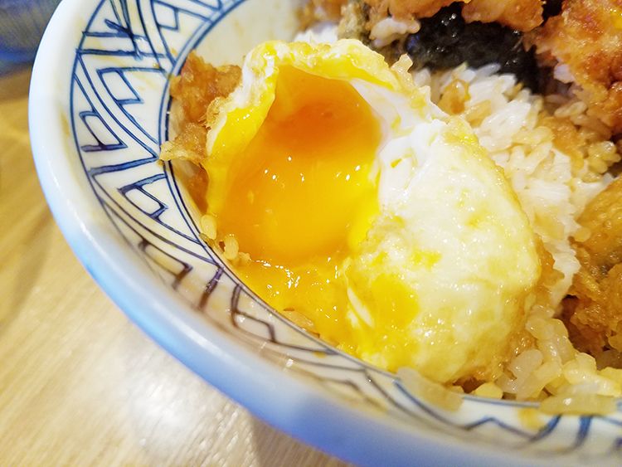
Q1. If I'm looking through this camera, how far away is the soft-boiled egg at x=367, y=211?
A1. 13.1 centimeters

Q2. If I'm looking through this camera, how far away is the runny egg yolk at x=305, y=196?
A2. 13.3 centimeters

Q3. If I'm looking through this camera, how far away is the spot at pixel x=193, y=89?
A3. 13.9 centimeters

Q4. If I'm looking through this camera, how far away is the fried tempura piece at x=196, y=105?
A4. 13.8 centimeters

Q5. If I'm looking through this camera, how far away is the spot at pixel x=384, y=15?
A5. 16.1 centimeters

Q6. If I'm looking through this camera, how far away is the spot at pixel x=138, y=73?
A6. 13.4 centimeters

